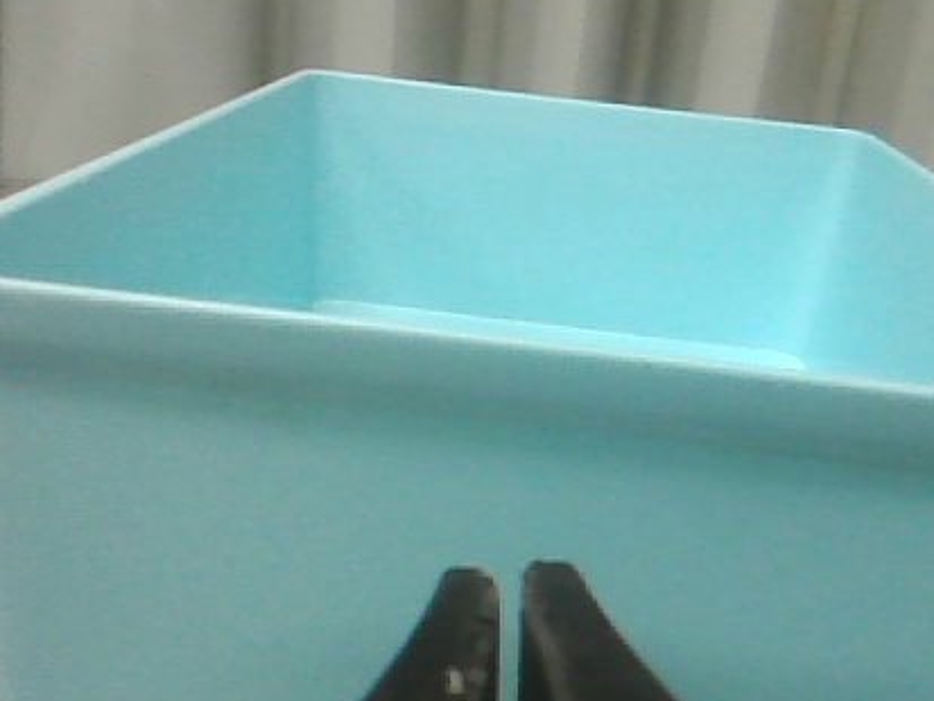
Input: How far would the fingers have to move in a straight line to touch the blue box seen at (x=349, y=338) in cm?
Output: 8.0
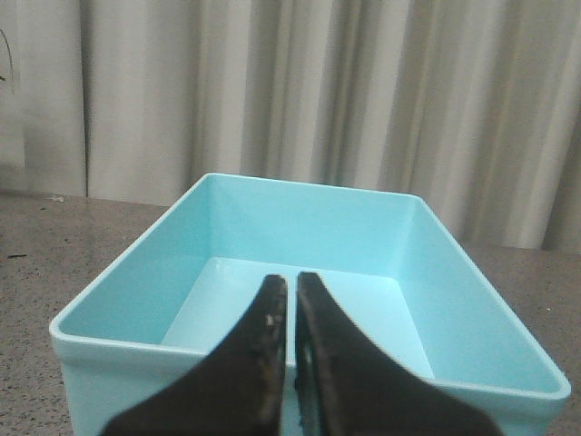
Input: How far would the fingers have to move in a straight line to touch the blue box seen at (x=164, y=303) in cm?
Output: 27.5
